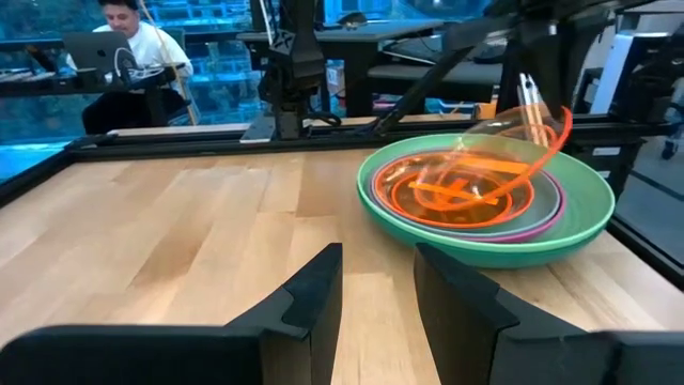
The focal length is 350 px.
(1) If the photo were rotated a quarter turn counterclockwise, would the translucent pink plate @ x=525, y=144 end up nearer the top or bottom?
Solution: Top.
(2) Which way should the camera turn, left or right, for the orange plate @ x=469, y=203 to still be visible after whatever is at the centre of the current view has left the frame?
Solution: Right.
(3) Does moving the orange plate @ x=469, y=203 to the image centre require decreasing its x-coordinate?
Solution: Yes.
